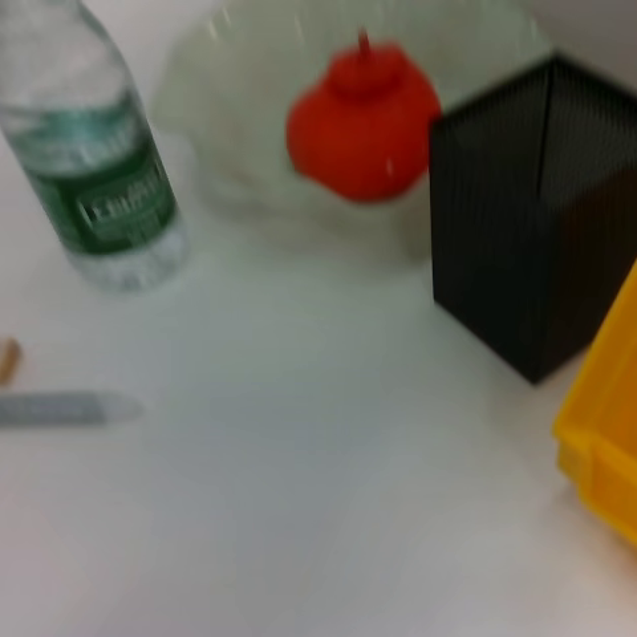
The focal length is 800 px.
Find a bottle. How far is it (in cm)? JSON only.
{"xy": [65, 102], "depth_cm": 33.3}
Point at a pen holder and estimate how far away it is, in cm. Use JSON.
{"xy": [555, 169], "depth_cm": 37.0}
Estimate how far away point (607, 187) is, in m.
0.285
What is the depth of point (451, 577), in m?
0.309
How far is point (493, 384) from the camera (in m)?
0.366
